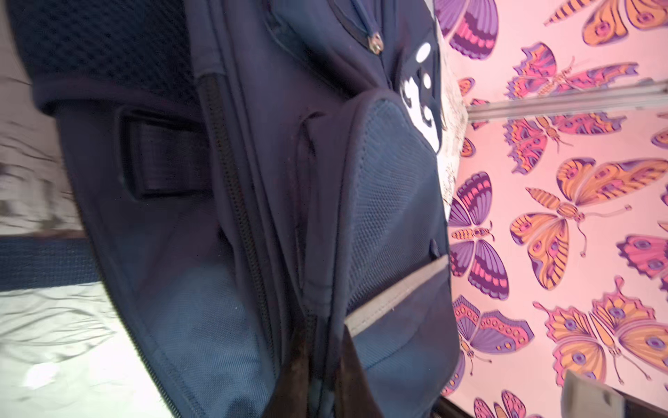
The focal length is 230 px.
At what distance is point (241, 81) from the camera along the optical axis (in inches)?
3.48

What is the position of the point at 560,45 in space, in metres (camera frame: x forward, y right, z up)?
(0.480, 0.488, 0.305)

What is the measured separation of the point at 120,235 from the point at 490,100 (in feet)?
2.828

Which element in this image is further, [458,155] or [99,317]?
[458,155]

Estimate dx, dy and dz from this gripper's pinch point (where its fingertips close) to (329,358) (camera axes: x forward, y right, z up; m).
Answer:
(-0.020, 0.002, 0.004)

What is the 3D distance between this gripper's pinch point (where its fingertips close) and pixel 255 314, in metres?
0.032

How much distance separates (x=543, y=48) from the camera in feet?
1.625

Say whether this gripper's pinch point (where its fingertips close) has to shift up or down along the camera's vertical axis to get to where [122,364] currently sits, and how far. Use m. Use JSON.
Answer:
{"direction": "down", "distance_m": 0.042}

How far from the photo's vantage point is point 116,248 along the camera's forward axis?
0.110 meters

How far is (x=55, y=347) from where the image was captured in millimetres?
122

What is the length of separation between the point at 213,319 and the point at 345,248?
0.087 metres

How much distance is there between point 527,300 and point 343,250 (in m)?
0.712

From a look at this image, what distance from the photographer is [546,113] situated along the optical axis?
0.616 metres

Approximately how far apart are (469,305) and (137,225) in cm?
75.1

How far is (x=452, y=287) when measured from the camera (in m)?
0.665

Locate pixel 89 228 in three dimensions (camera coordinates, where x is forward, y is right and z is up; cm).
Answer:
(10.7, -10.7, -1.0)

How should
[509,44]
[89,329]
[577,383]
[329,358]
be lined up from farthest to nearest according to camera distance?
1. [509,44]
2. [577,383]
3. [89,329]
4. [329,358]

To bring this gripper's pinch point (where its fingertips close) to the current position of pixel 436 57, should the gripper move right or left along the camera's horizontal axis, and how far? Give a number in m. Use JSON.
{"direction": "right", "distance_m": 0.198}

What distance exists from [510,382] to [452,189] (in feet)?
1.478

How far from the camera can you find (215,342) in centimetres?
11.9

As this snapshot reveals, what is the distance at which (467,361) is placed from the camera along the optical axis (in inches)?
23.84

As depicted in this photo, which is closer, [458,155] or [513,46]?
[513,46]

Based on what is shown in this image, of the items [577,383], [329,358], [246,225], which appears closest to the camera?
[329,358]

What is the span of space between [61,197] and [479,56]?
73.4 centimetres

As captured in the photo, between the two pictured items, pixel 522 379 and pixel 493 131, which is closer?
pixel 522 379

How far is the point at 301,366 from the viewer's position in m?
0.070

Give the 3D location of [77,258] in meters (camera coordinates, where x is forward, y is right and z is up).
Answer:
(0.121, -0.128, -0.026)
